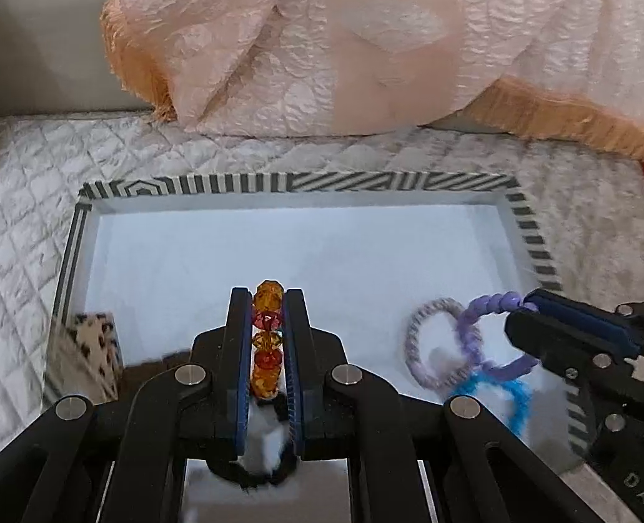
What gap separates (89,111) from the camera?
0.325 meters

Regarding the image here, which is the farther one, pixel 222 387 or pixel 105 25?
pixel 105 25

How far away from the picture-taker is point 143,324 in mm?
222

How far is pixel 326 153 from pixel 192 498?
10.69 inches

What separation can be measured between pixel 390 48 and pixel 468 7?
6.9cm

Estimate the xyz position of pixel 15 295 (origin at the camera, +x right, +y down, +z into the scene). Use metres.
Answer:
(-0.220, 0.033, 0.217)

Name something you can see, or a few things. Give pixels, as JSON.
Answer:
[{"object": "purple bead bracelet", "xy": [487, 332]}, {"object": "blue bead bracelet", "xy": [506, 394]}, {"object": "pale lilac hair tie", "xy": [425, 339]}, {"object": "multicoloured bead bracelet", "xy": [267, 339]}]

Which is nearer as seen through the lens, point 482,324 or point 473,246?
point 482,324

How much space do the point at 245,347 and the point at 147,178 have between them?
18.3cm

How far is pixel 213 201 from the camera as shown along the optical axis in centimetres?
25.6

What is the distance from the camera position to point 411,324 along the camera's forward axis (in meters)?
0.247

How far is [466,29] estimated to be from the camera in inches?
9.02

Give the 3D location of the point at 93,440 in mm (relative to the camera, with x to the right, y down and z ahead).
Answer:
(-44, 38, 62)

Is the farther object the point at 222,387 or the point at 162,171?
the point at 162,171

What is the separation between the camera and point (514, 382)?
23.3cm

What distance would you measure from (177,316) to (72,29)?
27.2cm

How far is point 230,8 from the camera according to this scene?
0.213 metres

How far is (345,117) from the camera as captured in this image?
0.294 m
